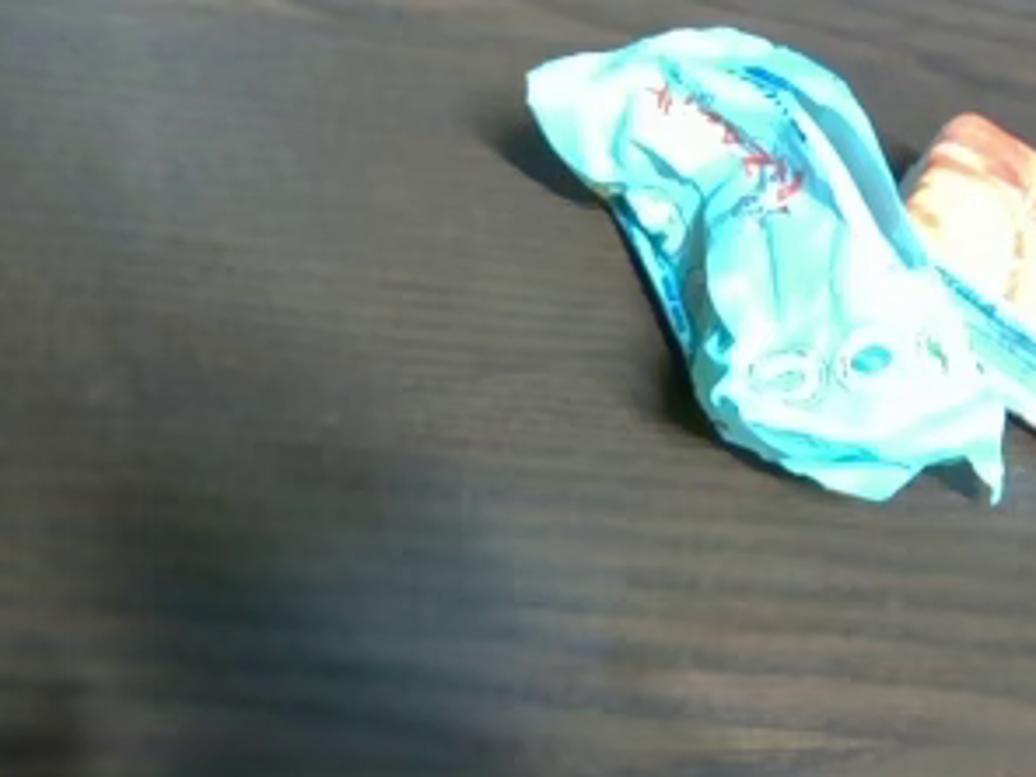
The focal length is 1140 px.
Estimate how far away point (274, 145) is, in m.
0.248
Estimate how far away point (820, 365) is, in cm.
20.8
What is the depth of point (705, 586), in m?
0.214
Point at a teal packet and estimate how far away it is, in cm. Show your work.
Location: (701, 120)
Endpoints: (655, 41), (911, 479)
Size in pixels = √((911 − 655)² + (479 − 41)²) = 507 px
Actual size ≈ 10.2 cm
Depth = focal length × actual size ÷ size in pixels = 1140 × 10.2 ÷ 507 = 22.9 cm
